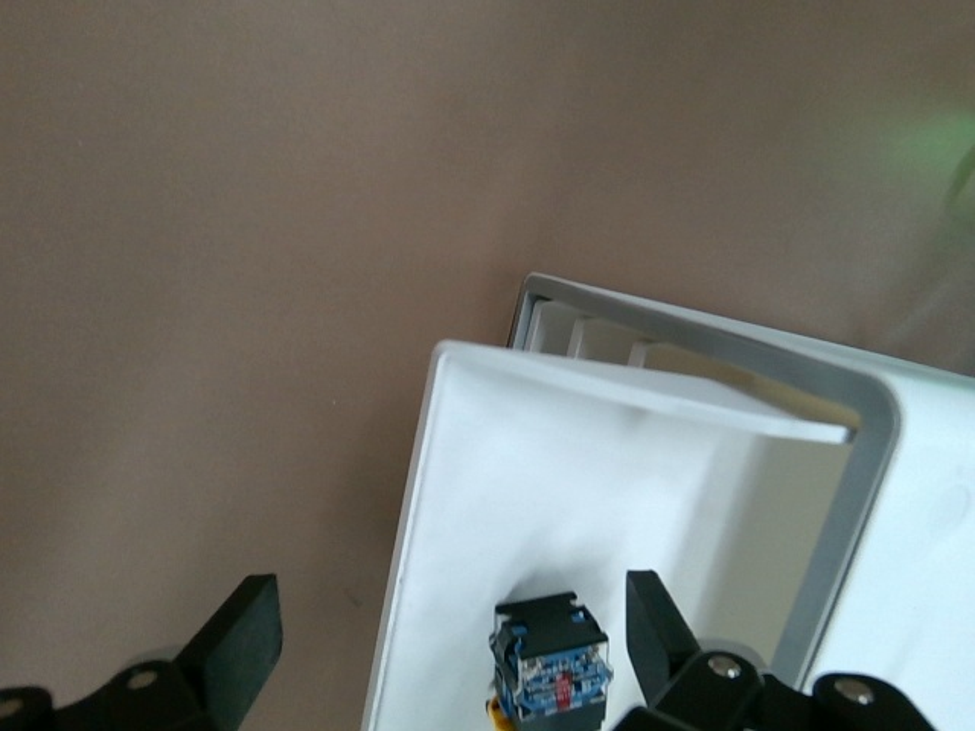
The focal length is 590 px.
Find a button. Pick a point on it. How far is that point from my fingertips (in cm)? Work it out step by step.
Where the fingertips would meet: at (452, 582), depth: about 16.4 cm
Button: at (552, 660), depth: about 19.9 cm
Ahead = object depth - fingertip depth = 19.9 - 16.4 = 3.5 cm
Right of the fingertips: about 3.2 cm
Down from the fingertips: about 4.0 cm
Distance = sqrt(ahead^2 + right^2 + down^2) = sqrt(3.5^2 + 3.2^2 + 4.0^2) = 6.2 cm
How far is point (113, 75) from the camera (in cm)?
31.0
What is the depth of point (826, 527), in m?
0.165
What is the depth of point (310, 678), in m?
0.441
